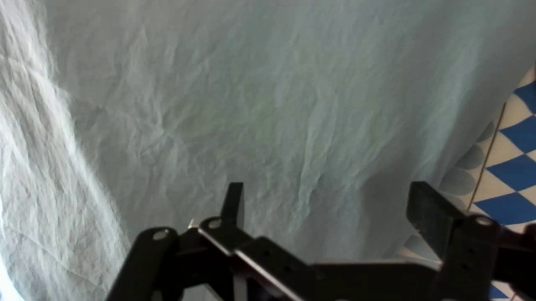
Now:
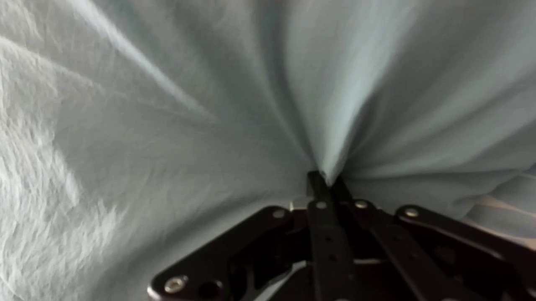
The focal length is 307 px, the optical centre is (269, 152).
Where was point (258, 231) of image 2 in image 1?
on the gripper
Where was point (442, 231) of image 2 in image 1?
on the gripper
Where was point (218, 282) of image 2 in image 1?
on the gripper
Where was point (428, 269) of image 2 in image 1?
on the gripper
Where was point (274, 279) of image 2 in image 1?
on the gripper
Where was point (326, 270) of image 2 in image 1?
on the gripper
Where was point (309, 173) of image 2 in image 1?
moved
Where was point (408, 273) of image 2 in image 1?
on the gripper
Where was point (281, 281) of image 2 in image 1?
on the gripper
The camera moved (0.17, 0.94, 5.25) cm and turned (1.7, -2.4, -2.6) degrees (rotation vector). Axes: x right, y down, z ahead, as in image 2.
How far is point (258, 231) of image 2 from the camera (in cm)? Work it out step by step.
In image 1: it moves with the camera, so can't triangulate
Depth ~ 10.9 cm
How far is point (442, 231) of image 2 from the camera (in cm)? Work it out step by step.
In image 1: it moves with the camera, so can't triangulate
Depth ~ 10.8 cm
